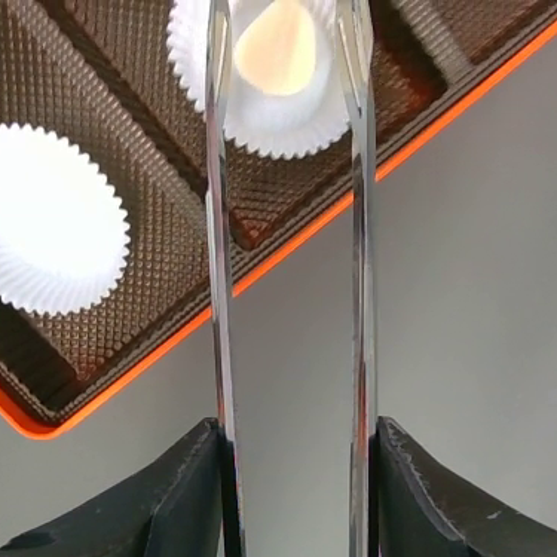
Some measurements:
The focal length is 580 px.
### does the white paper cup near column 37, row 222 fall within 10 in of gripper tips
Yes

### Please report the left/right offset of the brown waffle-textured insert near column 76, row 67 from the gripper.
Left by 3.1 in

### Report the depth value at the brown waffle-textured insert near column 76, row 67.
7.9 in

